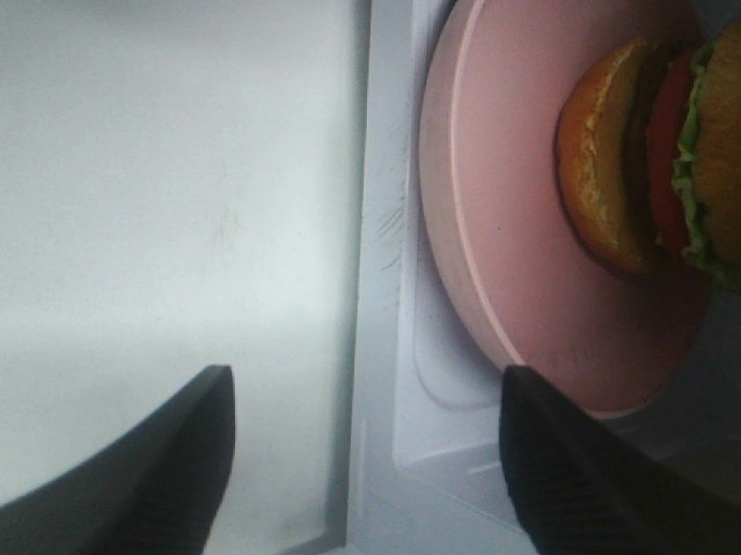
Which way, left or right, should the robot turn its wrist to bring the burger to the middle of the picture?
(A) right (B) left

A

In the camera image, which side of the burger, left or right, is the one farther from the gripper?
(A) left (B) right

B

